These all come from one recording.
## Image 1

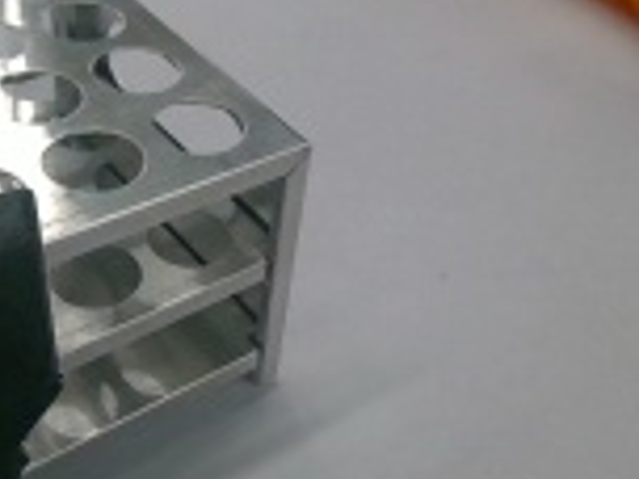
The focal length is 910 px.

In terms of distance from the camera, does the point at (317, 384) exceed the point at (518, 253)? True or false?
false

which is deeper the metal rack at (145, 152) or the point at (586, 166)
point at (586, 166)

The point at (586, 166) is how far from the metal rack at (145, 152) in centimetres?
19.6

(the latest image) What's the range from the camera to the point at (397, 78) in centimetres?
35.1

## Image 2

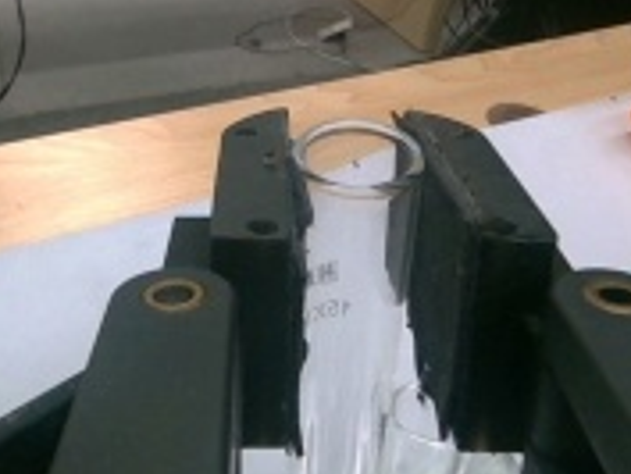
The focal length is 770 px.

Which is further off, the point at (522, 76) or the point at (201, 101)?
point at (201, 101)

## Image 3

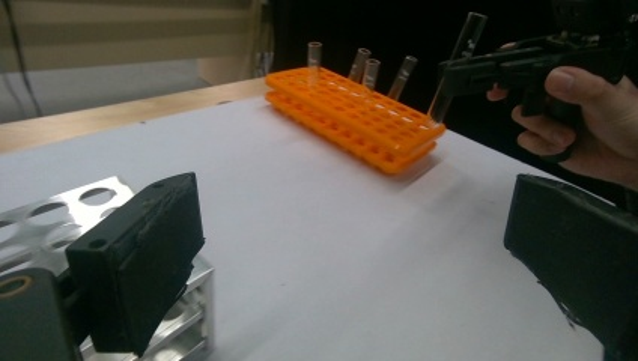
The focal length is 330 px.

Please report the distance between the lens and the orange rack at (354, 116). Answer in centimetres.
41.9

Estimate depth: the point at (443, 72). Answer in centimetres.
27.6

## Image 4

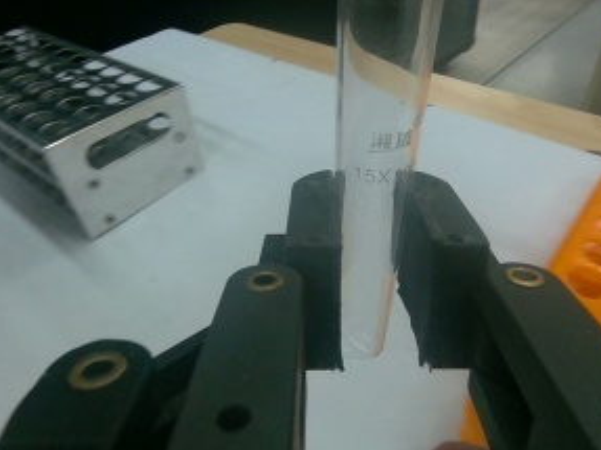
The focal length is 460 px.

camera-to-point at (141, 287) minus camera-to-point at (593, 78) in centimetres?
-108.0

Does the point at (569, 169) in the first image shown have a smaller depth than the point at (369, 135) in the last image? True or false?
false

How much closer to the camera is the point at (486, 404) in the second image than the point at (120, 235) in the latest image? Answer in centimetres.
23.6

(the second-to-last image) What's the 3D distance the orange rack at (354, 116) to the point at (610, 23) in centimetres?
24.9

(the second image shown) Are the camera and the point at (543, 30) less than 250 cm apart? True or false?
true

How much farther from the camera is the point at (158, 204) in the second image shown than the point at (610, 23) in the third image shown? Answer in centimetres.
14.0

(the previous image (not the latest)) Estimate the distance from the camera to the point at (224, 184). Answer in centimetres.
33.3

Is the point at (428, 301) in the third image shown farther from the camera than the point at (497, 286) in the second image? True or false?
true

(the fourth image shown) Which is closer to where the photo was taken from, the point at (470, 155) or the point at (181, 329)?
point at (181, 329)

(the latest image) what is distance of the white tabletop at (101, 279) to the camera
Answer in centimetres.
29.4

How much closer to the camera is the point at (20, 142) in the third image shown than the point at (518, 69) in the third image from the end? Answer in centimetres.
19.0

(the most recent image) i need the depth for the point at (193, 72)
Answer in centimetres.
51.2

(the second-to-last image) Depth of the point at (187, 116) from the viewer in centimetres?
43.4

